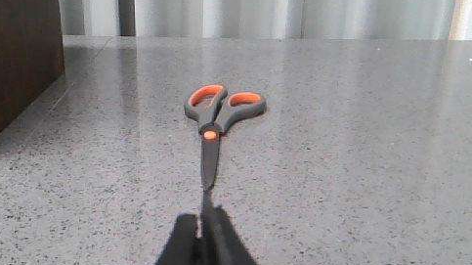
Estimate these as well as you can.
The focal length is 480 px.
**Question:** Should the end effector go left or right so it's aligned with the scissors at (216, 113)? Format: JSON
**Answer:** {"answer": "right"}

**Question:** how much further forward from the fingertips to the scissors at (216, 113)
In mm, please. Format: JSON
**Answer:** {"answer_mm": 327}

